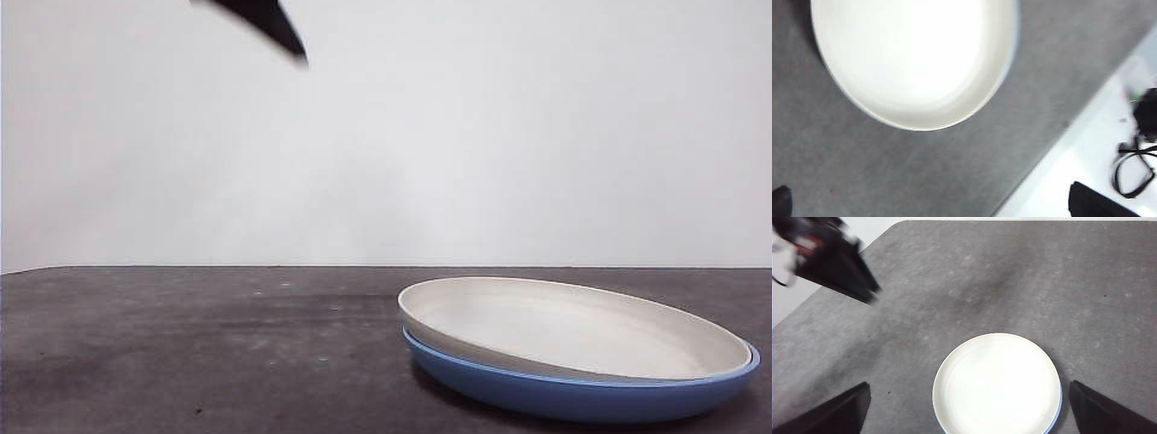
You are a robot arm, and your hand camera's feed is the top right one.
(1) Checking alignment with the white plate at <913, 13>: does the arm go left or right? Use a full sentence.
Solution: The lateral correction needed for the white plate at <913, 13> is to the left.
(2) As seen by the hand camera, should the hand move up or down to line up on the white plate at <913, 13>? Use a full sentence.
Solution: To point right at the white plate at <913, 13>, the image-frame shift for the gripper is up.
